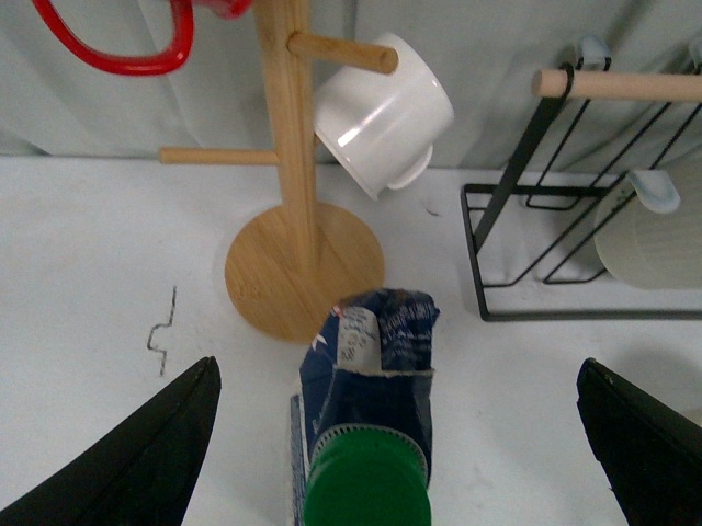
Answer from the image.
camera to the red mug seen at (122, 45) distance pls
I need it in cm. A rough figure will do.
The depth is 28 cm.
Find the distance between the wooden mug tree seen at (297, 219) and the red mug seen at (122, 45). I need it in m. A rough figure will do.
That's roughly 0.16 m.
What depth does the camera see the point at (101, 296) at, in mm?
342 mm from the camera.
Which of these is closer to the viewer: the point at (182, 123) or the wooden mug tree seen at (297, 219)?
Closer: the wooden mug tree seen at (297, 219)
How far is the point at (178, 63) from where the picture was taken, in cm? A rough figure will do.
Somewhere near 14 cm.
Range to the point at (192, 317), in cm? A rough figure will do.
I'd estimate 34 cm.
